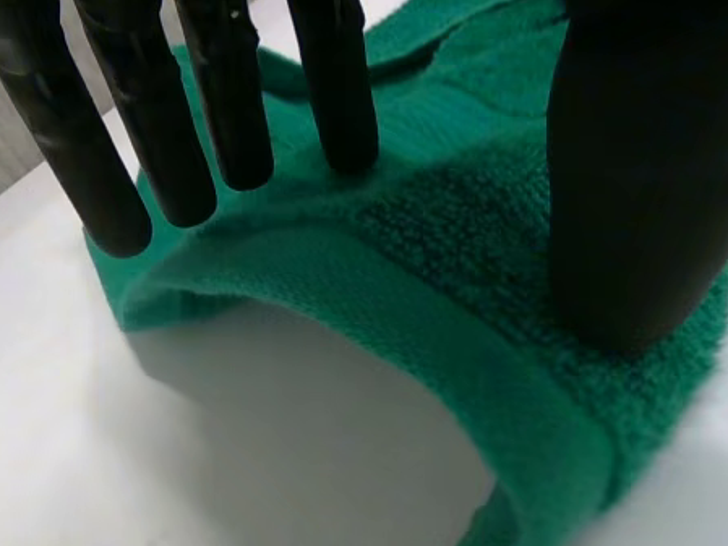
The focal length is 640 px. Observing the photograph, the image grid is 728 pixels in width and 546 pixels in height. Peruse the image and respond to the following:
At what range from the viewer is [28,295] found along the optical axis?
333 millimetres

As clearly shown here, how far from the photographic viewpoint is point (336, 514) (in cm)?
17.6

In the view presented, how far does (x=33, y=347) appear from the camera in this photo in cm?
29.0

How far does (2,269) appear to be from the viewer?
38.2 centimetres
